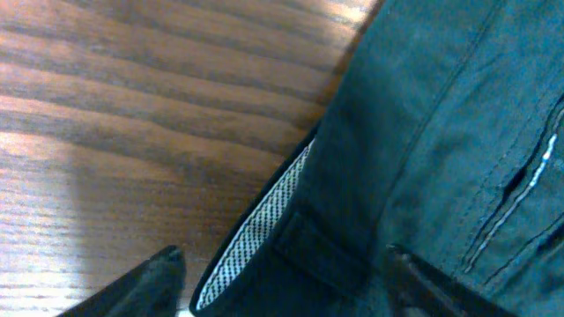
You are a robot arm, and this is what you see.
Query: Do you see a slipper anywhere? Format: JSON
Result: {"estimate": false}
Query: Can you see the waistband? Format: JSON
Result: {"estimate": true}
